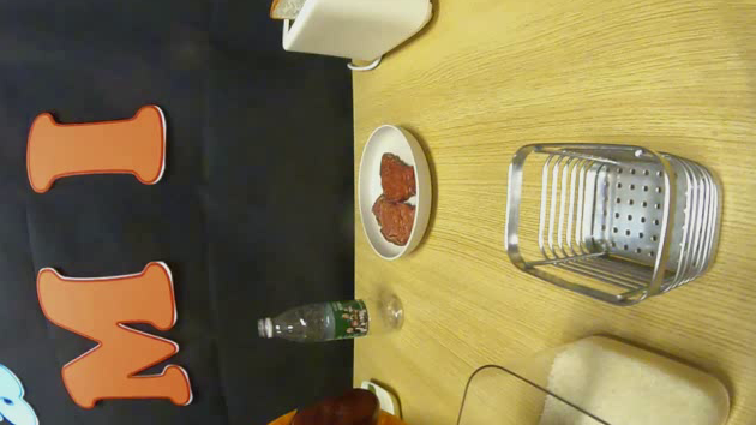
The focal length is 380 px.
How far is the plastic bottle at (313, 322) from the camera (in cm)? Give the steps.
Real size ≈ 16.4 cm
Opposite edges: (257, 326), (368, 319)
Size in pixels = √((368 - 257)² + (326 - 319)²) = 111 px
Distance from the camera = focal length · real size / size in pixels = 380 · 16.4 / 111 = 56.1 cm
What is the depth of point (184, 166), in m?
0.660
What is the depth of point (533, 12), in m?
0.244
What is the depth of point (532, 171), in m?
0.305
